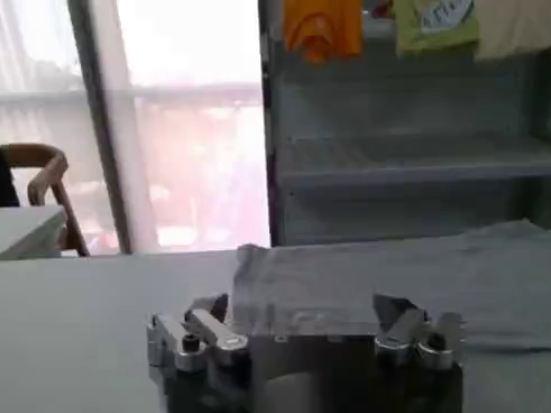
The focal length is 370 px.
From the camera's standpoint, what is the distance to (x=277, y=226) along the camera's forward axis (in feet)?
4.604

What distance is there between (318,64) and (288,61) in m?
0.099

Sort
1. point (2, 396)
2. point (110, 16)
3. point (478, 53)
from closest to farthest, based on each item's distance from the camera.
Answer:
point (2, 396) → point (478, 53) → point (110, 16)

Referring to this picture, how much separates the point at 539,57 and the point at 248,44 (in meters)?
1.011

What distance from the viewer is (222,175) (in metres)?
1.603

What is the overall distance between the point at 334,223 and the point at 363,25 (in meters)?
0.725

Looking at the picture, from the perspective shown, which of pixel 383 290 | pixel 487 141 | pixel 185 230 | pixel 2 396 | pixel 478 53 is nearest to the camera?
pixel 2 396

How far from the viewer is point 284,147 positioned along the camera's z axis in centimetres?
127.2

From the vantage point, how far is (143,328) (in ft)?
1.074

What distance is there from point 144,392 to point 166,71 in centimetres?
142.2

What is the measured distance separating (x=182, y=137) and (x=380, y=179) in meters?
0.908

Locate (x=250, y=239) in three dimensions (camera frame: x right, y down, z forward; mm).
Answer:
(-112, 151, 1693)

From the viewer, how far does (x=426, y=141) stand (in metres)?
1.235

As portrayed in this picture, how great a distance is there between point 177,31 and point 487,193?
1.324 metres

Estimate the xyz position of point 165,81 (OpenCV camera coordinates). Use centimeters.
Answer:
(-43.9, -49.9, 148.5)

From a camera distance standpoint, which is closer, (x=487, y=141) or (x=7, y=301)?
(x=7, y=301)

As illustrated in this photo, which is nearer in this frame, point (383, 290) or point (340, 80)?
point (383, 290)

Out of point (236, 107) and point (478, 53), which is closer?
point (478, 53)

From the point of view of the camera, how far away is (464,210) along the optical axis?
1398mm

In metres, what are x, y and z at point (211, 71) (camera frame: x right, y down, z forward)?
(-0.251, -0.530, 1.459)

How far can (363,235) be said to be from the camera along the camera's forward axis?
4.681ft

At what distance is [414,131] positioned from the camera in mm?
1333

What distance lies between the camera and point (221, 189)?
1.623m
